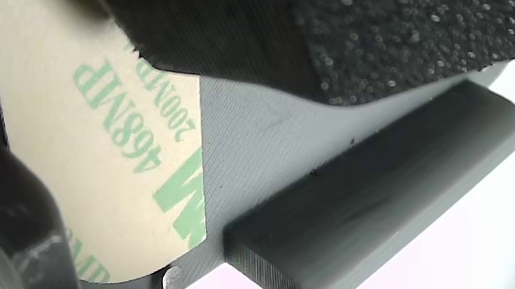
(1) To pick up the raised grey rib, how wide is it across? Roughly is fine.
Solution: 2 cm
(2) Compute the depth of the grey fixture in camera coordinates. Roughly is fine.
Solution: 11 cm
